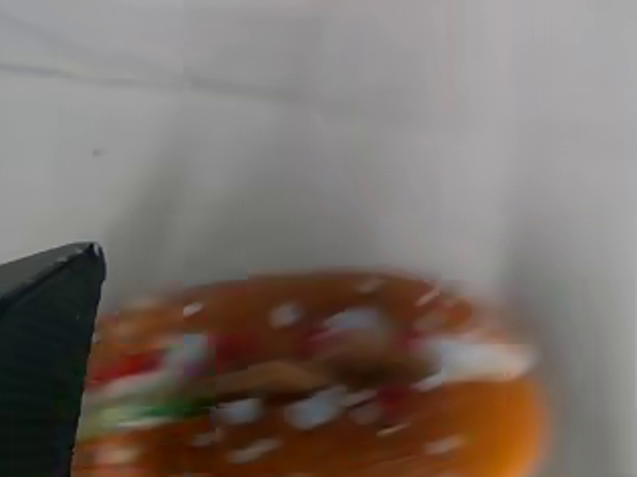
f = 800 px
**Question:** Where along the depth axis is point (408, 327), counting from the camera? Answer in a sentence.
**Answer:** Along the camera's viewing axis, point (408, 327) is 13.5 cm out.

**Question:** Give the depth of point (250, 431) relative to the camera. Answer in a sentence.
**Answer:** The camera is separated from point (250, 431) by 12.7 cm.

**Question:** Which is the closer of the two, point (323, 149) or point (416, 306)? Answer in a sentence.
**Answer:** Looking at point (323, 149) and point (416, 306), the camera sits closer to point (416, 306).

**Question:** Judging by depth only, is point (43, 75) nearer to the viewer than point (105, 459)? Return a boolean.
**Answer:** False

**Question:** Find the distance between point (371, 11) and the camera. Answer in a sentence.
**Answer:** Looking through the camera, point (371, 11) is about 21.2 cm away.

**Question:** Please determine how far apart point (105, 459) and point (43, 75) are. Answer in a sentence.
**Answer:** From point (105, 459) to point (43, 75) it is 11.2 cm.

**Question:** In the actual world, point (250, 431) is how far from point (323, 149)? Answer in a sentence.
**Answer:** The 3D distance between point (250, 431) and point (323, 149) comes to 7.7 cm.

